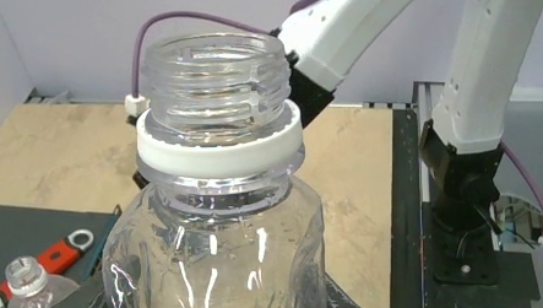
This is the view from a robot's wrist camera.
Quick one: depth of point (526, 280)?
606 mm
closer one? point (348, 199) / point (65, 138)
point (348, 199)
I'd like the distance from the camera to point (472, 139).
548 mm
